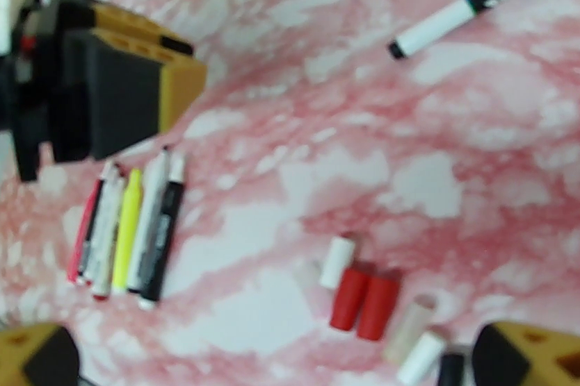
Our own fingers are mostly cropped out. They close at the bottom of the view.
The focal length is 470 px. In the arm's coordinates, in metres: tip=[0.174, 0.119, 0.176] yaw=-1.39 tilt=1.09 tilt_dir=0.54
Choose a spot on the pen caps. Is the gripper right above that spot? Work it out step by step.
Pen caps: at (380, 313)
Spot straight below the gripper: (462, 349)
Error right in the picture ≈ -0.046 m
Error up in the picture ≈ 0.028 m
Picture right, in the arm's axes = (cos(yaw), sin(yaw)) = (cos(-1.39), sin(-1.39)) = (0.180, -0.984)
Picture up, in the arm's axes = (-sin(yaw), cos(yaw)) = (0.984, 0.180)
Move = error right × picture right + error up × picture up = -0.046 × (0.180, -0.984) + 0.028 × (0.984, 0.180) = (0.019, 0.050) m
Target = tip + move = (0.174, 0.119) + (0.019, 0.050) = (0.193, 0.169) m
Distance to move = √(0.019² + 0.050²) = 0.053 m
Lined up (within 0.02 m)? 0.053 ≥ 0.02, so no
